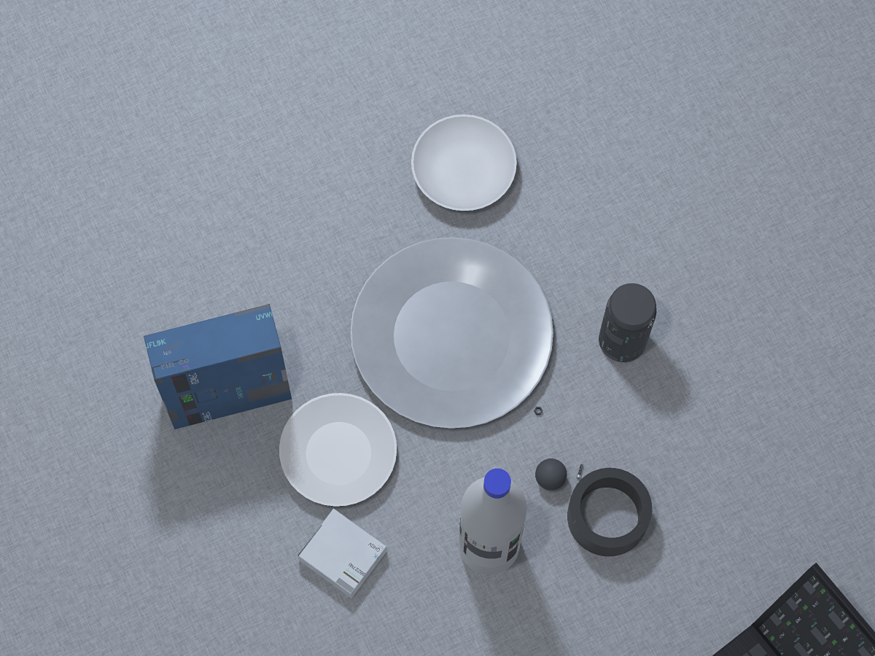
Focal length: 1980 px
Q1. How far back from the lens is the box near (219,366), in m? Round it. Just the number.
A1. 2.3

Q2. From the camera, how far is the jar near (627,322), in m? Round it. Just the number.
A2. 2.4

Q3. Report the point-to-point distance between the box near (219,366) and the plate near (337,449). I need it in m. Round it. Just the number.
A3. 0.2

Q4. Using depth, how far is the surface at (451,240) from the jar near (627,322), in m? Round it. Just the number.
A4. 0.3

Q5. Give me the range from the camera to the surface at (22,194). I need it in m. Round it. Just the number.
A5. 2.6

Q6. What's the distance from my viewpoint to the plate near (337,449), in m? Round it. Just the number.
A6. 2.5

